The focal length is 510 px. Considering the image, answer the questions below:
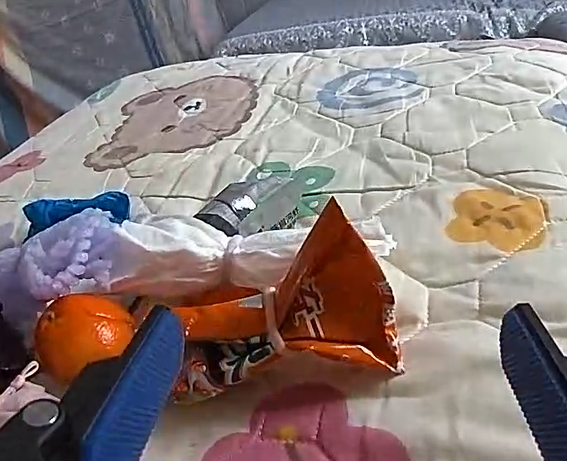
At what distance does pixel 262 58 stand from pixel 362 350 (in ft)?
1.84

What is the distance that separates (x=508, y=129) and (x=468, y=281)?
0.575 ft

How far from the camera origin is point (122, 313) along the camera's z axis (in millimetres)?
268

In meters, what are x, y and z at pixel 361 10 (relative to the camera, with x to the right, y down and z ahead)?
(0.225, -0.658, 1.412)

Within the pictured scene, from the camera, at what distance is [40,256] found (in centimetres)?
25.2

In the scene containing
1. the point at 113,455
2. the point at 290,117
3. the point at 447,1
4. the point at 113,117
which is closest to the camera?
the point at 113,455

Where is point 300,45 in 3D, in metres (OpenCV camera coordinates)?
(0.040, -0.517, 1.367)

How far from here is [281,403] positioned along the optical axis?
0.22m

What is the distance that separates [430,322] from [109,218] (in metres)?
0.18

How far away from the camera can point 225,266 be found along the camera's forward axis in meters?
0.27

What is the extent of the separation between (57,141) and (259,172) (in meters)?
0.34

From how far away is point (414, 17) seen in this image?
1.28m

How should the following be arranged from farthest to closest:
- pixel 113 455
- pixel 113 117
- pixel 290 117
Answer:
pixel 113 117 > pixel 290 117 > pixel 113 455

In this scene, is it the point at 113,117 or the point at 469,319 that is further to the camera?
the point at 113,117

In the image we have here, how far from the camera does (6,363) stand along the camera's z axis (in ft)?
0.85

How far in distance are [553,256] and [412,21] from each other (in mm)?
1208

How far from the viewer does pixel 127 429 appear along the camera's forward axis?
0.09 metres

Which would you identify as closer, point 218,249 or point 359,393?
point 359,393

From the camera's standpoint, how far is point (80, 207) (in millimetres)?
359

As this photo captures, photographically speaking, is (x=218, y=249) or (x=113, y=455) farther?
(x=218, y=249)

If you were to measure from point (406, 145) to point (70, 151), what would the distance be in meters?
0.39

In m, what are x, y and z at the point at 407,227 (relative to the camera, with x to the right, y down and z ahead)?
(0.074, -0.002, 0.300)

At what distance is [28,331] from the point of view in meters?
0.28
